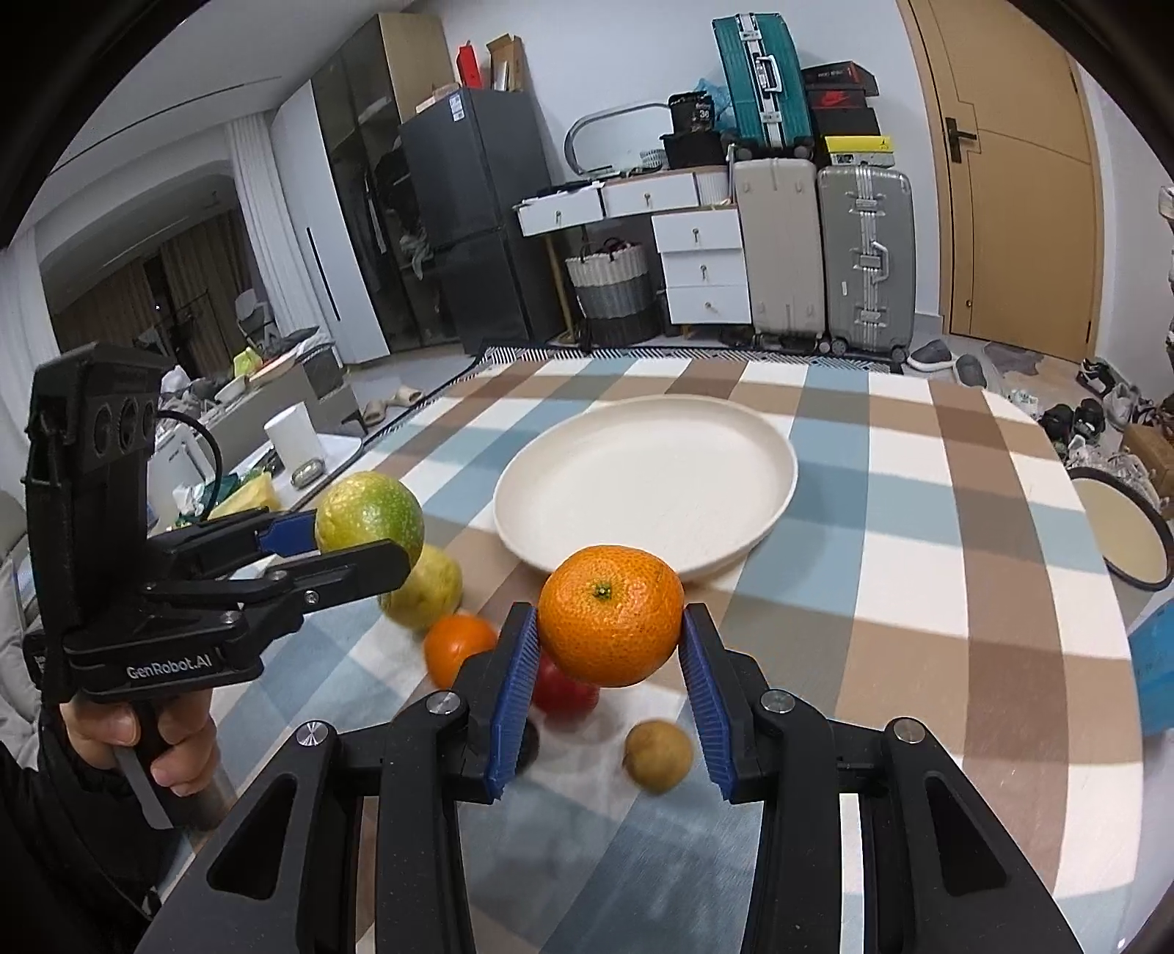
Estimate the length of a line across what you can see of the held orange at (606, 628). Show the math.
True span: about 3.8 cm
Edges: (598, 686), (619, 546)
Apparent span = sqrt((619 - 598)^2 + (686 - 546)^2) = 142 px
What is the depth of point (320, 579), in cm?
12.7
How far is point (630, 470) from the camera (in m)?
0.33
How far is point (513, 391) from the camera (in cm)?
51.6
